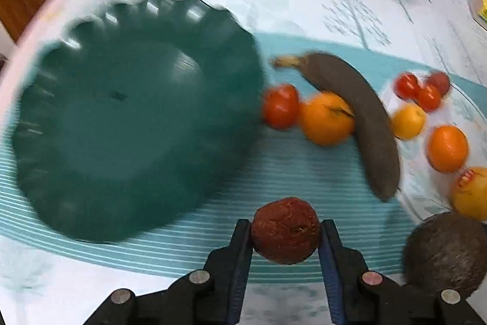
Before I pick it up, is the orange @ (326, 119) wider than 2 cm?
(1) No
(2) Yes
(2)

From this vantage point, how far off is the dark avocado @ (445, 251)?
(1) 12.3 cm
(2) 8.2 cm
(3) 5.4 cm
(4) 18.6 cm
(1)

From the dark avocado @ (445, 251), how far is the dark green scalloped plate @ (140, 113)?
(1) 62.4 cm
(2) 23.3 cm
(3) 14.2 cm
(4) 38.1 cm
(2)

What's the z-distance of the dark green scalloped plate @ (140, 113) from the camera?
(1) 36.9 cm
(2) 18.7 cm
(2)

